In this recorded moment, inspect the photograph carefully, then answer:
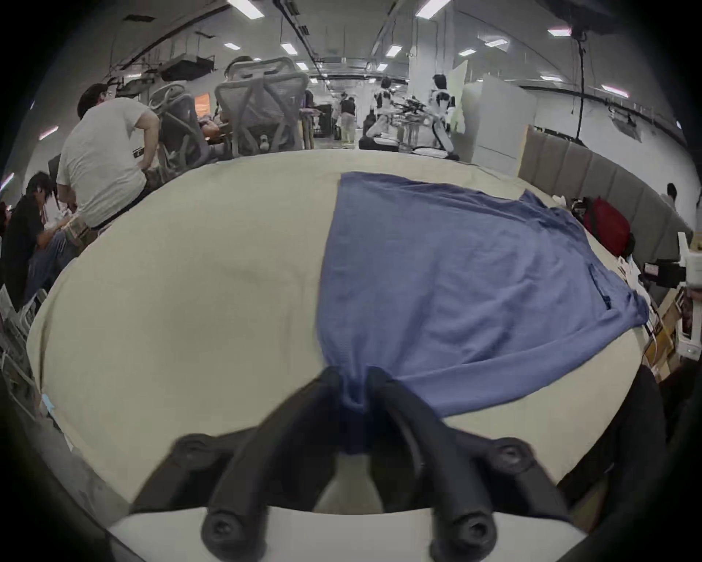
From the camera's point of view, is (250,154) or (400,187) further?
(250,154)

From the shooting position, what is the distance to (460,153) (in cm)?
280.8

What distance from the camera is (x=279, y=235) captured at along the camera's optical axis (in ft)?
0.840

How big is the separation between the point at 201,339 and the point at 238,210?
0.862 ft

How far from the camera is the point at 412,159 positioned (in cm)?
77.7

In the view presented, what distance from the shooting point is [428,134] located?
269.7 cm

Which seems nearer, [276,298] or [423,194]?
[276,298]

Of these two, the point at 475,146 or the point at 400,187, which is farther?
the point at 475,146

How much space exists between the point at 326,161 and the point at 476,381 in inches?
28.72

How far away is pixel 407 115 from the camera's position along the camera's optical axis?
2706 mm

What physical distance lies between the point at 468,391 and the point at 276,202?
0.384 m

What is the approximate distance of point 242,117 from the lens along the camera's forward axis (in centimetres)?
85.2

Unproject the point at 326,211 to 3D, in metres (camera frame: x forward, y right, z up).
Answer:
(0.311, -0.039, 0.109)

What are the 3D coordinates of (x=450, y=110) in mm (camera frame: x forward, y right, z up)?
(2121, 1434, 2491)

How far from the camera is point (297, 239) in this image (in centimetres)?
25.0

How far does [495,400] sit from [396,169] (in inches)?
25.17

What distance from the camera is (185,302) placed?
0.169m

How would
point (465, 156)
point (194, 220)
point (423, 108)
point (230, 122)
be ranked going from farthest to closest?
1. point (465, 156)
2. point (423, 108)
3. point (230, 122)
4. point (194, 220)

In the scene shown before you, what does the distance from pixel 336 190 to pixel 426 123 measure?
10.992ft

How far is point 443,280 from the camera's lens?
208 mm

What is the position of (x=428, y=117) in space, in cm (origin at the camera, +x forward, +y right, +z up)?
(219.0, 107.4, 230.2)

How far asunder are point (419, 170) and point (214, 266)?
2.085 ft

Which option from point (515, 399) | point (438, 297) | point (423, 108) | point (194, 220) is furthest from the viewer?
point (423, 108)
